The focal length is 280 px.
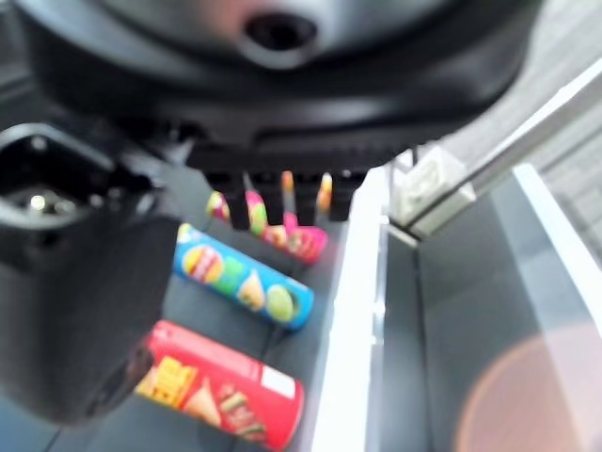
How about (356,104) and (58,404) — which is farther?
(58,404)

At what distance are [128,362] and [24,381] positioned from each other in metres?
0.024

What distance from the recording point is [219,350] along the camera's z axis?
0.860 feet

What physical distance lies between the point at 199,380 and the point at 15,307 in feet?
0.717

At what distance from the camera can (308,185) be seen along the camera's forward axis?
0.112 m

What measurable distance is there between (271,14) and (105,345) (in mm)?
85

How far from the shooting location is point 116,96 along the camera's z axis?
0.047 meters

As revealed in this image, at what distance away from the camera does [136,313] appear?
7.9 centimetres

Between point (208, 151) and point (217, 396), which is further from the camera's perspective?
point (217, 396)

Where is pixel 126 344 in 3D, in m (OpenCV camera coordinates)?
(-0.050, 0.031, 0.082)

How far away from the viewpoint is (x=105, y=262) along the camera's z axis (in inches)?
2.44

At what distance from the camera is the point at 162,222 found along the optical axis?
69mm

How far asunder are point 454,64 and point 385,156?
0.030 meters

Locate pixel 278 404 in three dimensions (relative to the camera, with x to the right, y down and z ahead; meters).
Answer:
(-0.019, 0.149, 0.252)

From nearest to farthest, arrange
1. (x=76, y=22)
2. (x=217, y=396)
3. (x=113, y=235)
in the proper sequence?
(x=76, y=22)
(x=113, y=235)
(x=217, y=396)

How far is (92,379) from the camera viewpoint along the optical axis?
0.079m

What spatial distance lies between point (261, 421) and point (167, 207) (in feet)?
0.794

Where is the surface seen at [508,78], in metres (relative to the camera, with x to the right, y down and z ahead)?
(0.035, -0.027, 0.048)

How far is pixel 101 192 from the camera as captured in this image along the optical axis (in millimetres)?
62

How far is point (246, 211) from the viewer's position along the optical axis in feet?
0.472

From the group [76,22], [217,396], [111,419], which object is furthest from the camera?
[111,419]

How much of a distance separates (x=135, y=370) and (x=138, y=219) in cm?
6.2

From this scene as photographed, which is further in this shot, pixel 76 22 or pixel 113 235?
pixel 113 235
